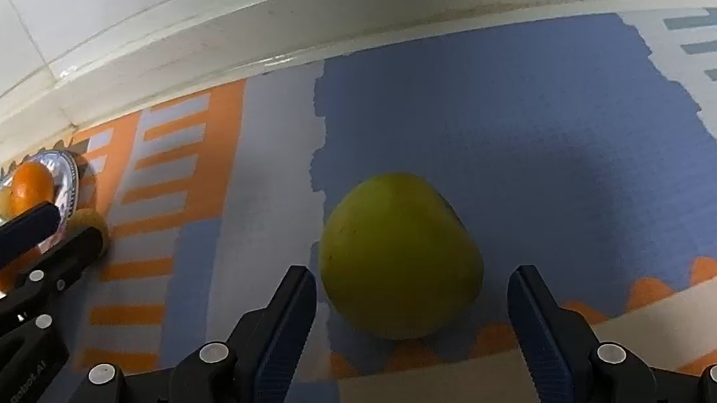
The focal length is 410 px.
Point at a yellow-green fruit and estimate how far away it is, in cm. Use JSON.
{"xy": [399, 259], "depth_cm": 10.1}
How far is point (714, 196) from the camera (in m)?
0.138
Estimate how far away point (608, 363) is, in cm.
7.0
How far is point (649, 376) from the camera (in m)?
0.064
